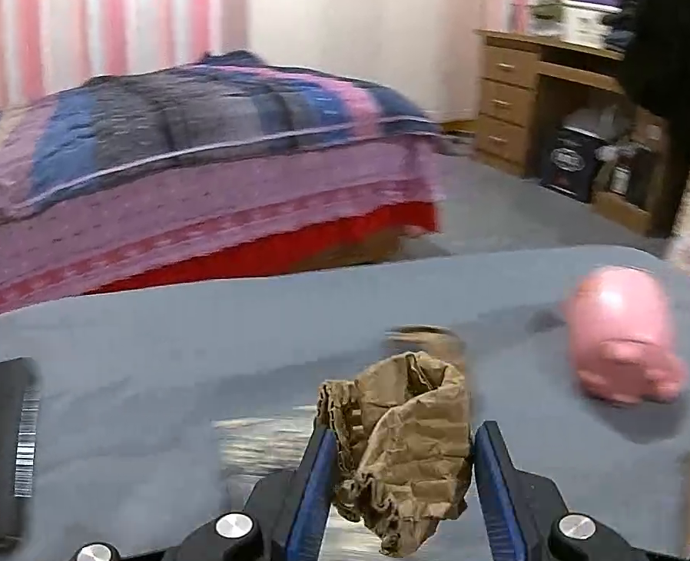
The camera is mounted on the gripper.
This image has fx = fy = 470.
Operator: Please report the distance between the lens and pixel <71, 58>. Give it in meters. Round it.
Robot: Around 2.21 meters
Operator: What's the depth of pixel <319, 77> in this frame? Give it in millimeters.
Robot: Around 1317 millimeters
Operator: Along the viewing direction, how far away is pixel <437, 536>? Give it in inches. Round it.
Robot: Around 8 inches
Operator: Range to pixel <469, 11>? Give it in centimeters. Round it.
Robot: Around 265 centimeters
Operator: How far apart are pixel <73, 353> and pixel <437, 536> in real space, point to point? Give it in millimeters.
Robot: Around 285 millimeters
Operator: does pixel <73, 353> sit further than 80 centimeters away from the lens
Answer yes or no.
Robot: No
